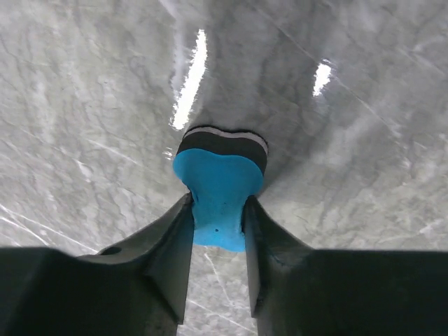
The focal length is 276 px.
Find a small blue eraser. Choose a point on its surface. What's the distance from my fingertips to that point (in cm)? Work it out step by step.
Where the fingertips would meet: at (219, 200), depth: about 14.9 cm
Small blue eraser: at (218, 185), depth: about 12.0 cm
Forward = object depth - fingertip depth = 12.0 - 14.9 = -2.9 cm
Right of the fingertips: about 0.1 cm
Down from the fingertips: about -1.0 cm
Distance = sqrt(forward^2 + right^2 + down^2) = sqrt((-2.9)^2 + 0.1^2 + (-1.0)^2) = 3.1 cm
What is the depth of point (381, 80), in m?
0.10
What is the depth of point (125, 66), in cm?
10.7
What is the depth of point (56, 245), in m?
0.23
